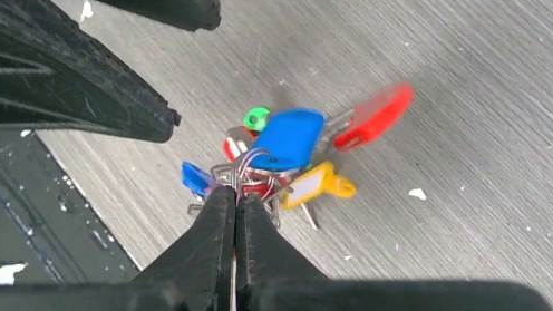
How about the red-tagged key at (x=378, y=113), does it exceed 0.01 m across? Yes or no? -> Yes
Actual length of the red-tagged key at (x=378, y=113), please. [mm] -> About 63 mm
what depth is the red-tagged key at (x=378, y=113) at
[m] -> About 0.312 m
